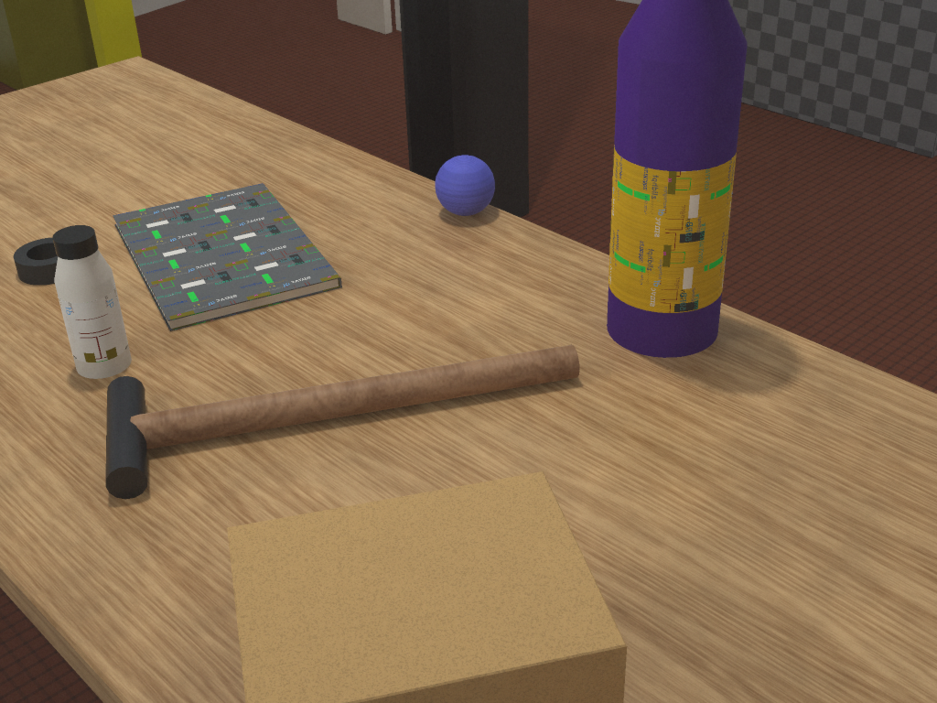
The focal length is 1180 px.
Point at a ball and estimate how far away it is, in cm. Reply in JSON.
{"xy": [465, 185], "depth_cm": 108.2}
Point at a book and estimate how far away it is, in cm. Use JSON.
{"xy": [222, 255], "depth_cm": 104.3}
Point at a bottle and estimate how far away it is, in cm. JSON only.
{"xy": [90, 304], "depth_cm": 86.8}
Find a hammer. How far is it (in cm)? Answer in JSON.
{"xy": [304, 406], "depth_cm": 82.9}
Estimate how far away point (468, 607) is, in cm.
57.5
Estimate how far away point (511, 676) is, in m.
0.54
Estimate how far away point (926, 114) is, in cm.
302.5
